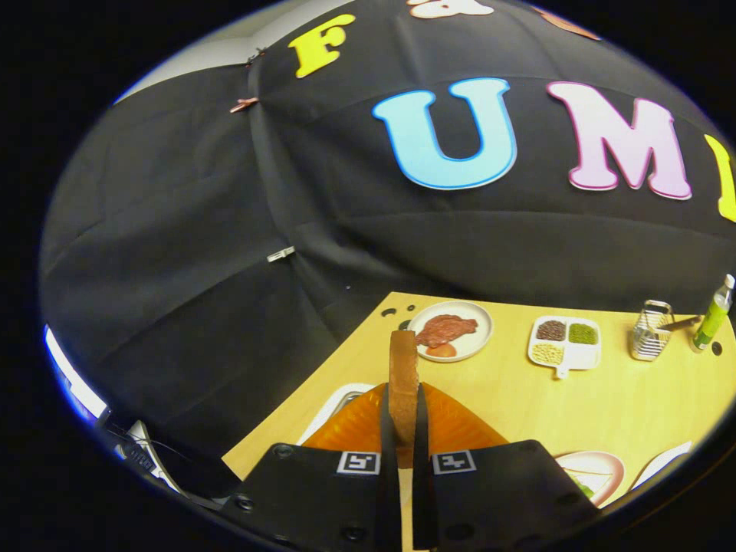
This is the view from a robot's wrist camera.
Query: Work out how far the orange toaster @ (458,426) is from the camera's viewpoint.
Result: 3.3 inches
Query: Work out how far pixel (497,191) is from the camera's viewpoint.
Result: 19.6 inches
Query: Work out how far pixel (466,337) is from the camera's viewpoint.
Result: 20.9 inches
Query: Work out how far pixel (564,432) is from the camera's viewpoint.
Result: 8.8 inches
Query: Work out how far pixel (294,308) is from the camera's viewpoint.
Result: 35.6 inches
